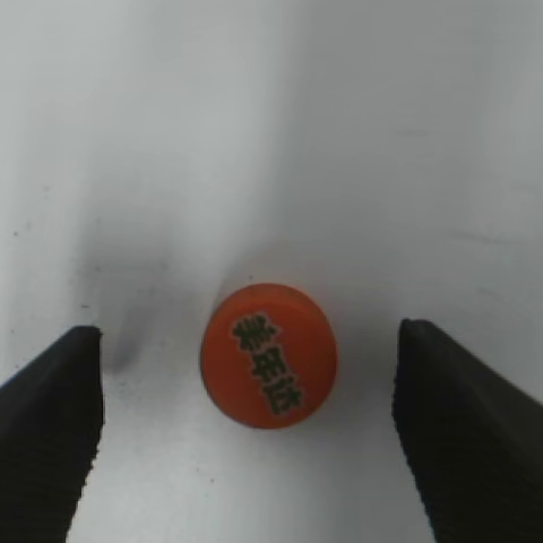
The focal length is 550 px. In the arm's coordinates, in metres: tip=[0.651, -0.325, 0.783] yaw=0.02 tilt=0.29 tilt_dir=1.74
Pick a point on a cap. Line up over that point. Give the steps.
Cap: at (270, 354)
Going straight down, the gripper lands at: (250, 367)
Gap right in the image ≈ 0.004 m
Gap up in the image ≈ 0.006 m
Image right, in the arm's axes = (cos(yaw), sin(yaw)) = (cos(0.02), sin(0.02)) = (1.000, 0.020)
Image up, in the arm's axes = (-sin(yaw), cos(yaw)) = (-0.020, 1.000)
Move = gap right × image right + gap up × image up = 0.004 × (1.000, 0.020) + 0.006 × (-0.020, 1.000) = (0.004, 0.006) m
Target = tip + move = (0.651, -0.325) + (0.004, 0.006) = (0.655, -0.319) m
Distance to move = √(0.004² + 0.006²) = 0.007 m
Lined up already (within 0.02 m)? 0.007 < 0.02, so yes
